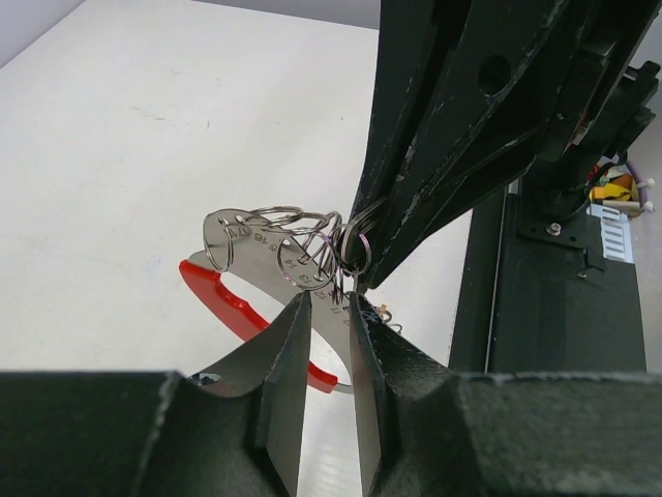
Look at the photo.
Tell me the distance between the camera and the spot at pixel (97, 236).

42.9 centimetres

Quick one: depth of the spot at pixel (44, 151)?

49.6 centimetres

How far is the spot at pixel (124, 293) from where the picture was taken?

39.3 centimetres

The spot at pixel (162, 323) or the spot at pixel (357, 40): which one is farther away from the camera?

the spot at pixel (357, 40)

